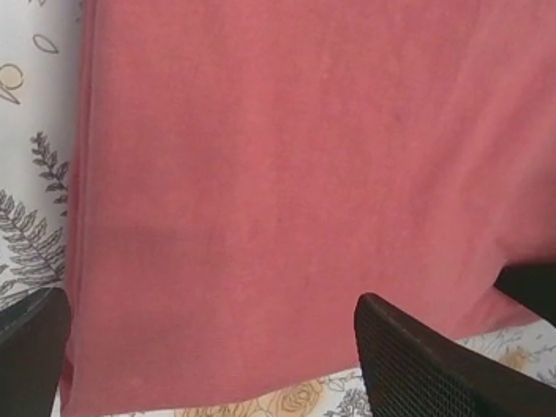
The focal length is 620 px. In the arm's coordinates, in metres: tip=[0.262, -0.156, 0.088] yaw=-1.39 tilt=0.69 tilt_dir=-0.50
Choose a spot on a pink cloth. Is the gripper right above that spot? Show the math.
Pink cloth: at (370, 59)
Going straight down, the gripper lands at: (137, 240)
Offset right in the image ≈ 0.080 m
Offset up in the image ≈ 0.050 m
Image right, in the arm's axes = (cos(yaw), sin(yaw)) = (cos(-1.39), sin(-1.39)) = (0.180, -0.984)
Image up, in the arm's axes = (-sin(yaw), cos(yaw)) = (0.984, 0.180)
Move = offset right × image right + offset up × image up = 0.080 × (0.180, -0.984) + 0.050 × (0.984, 0.180) = (0.064, -0.070) m
Target = tip + move = (0.262, -0.156) + (0.064, -0.070) = (0.326, -0.226) m
Length of the move = √(0.064² + (-0.070)²) = 0.095 m
Lined up (within 0.02 m)? 0.095 ≥ 0.02, so no
